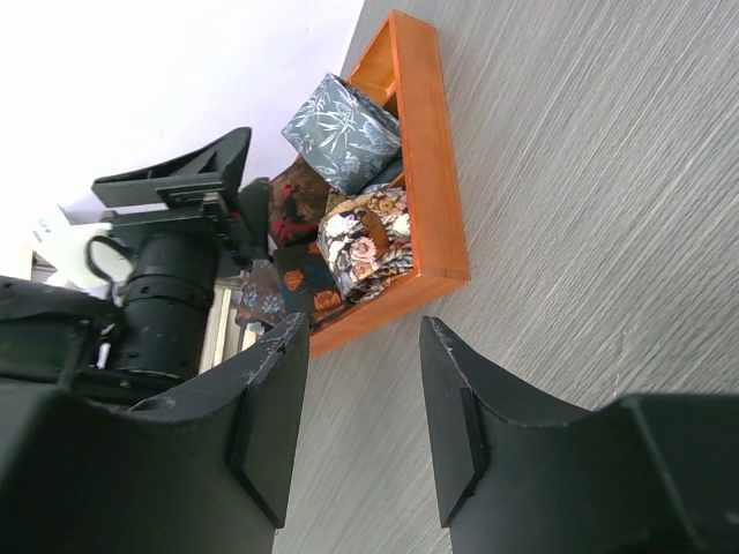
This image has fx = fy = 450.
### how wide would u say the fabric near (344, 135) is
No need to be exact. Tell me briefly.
90 millimeters or so.

